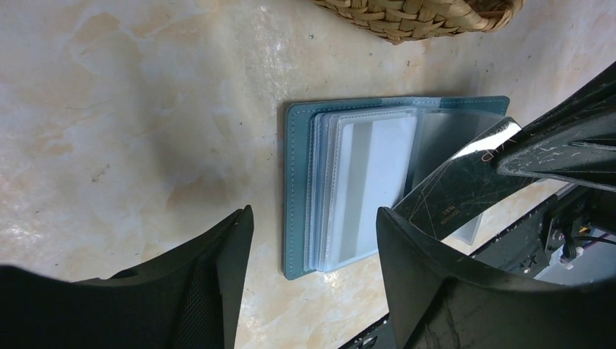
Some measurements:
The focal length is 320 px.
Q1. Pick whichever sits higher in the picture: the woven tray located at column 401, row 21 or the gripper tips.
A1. the woven tray located at column 401, row 21

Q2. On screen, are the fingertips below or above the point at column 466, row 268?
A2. above

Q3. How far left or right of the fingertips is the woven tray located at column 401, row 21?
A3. right: 3.3 cm

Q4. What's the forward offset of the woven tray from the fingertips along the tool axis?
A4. 3.9 cm

